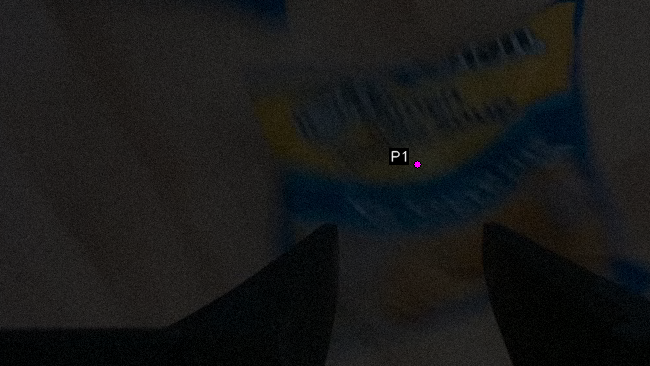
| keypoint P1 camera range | 6 inches |
